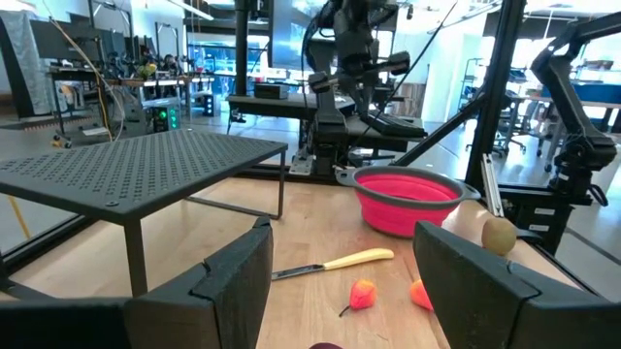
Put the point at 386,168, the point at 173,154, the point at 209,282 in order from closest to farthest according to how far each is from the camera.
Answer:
the point at 209,282, the point at 173,154, the point at 386,168

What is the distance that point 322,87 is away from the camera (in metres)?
0.599

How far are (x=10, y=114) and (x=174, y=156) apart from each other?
19.452 ft

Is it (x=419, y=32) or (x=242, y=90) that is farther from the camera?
(x=419, y=32)

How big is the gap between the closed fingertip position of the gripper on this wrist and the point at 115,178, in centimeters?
28.9

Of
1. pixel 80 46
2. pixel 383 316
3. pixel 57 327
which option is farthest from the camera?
pixel 80 46

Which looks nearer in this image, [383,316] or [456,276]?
[456,276]

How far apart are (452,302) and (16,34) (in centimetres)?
598.3

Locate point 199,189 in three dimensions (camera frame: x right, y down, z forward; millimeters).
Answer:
(-119, 12, 329)

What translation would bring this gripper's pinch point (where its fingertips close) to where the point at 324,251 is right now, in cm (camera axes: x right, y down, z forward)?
(0.7, 9.1, 36.0)

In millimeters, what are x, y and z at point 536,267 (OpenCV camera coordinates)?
(335, 134, 466)

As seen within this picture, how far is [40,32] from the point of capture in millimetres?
3491

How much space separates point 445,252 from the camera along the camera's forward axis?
0.275 ft

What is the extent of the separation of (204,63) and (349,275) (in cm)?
496.4

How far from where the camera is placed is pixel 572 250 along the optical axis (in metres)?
2.314

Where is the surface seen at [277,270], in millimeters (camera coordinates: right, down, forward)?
(-47, 124, 416)

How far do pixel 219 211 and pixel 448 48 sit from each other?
4690mm

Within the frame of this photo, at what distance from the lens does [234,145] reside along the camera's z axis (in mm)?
488

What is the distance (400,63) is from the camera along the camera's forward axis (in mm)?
552

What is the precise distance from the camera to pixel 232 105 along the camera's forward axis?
1324mm

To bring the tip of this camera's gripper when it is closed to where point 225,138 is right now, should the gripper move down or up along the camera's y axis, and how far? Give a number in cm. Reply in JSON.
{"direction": "up", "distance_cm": 8.7}

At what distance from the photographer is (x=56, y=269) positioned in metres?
0.383

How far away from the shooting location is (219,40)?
4654 millimetres

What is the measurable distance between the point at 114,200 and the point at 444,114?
15.943 ft

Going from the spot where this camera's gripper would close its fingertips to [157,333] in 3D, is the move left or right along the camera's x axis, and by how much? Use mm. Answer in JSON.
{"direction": "left", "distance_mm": 31}

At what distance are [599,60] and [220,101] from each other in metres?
5.228

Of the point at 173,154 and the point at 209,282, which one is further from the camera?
the point at 173,154
